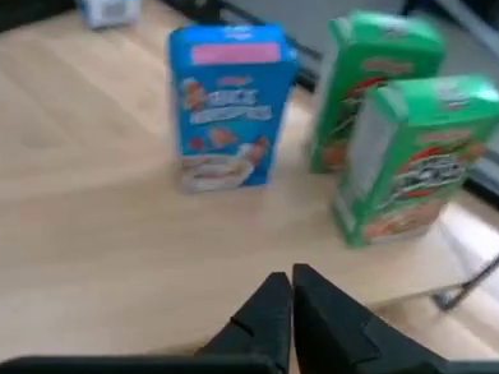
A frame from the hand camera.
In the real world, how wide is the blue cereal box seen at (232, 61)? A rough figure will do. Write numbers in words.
Seven centimetres

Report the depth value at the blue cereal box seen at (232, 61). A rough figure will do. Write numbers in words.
Twenty-four centimetres

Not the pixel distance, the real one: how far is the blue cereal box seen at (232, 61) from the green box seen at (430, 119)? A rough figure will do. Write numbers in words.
Twelve centimetres

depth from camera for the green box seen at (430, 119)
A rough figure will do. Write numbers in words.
Twenty-three centimetres

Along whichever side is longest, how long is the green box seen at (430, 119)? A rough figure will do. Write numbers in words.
Thirteen centimetres

